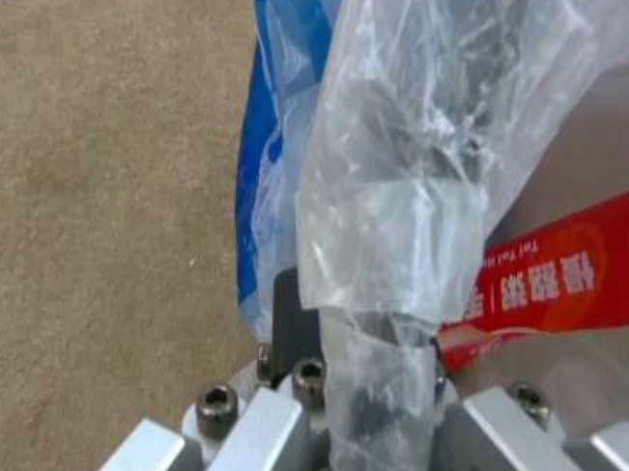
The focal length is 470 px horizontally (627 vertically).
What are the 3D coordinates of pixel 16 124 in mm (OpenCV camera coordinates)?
(-275, -77, 420)

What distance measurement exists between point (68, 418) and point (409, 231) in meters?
0.350

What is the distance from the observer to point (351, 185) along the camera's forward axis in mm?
93

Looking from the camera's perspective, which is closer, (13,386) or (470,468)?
(470,468)

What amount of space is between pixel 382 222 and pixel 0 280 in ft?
1.272

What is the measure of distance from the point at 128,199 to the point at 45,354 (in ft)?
0.415

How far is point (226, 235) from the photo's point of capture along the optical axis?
1.488 ft

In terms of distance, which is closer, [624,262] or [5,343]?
[624,262]

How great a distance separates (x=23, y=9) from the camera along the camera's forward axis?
1.542ft

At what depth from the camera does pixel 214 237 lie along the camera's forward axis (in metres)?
0.447

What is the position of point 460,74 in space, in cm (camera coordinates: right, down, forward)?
(2.8, -2.3, 9.2)

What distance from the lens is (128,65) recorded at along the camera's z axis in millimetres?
485

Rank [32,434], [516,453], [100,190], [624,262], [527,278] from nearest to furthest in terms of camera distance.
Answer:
[516,453] → [624,262] → [527,278] → [32,434] → [100,190]

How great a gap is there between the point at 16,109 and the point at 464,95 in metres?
0.458

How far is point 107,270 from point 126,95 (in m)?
0.149

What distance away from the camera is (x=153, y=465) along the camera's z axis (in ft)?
0.246

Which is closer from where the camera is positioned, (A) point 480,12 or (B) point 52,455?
(A) point 480,12

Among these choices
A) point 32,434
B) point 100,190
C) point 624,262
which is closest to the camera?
point 624,262

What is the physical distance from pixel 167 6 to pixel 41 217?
9.59 inches

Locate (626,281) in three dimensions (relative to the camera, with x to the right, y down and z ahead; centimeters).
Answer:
(13.4, 1.5, 20.5)

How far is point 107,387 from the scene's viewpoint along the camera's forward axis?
367 mm

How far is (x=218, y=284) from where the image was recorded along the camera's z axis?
0.433 meters

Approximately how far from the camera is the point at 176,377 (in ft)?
1.280
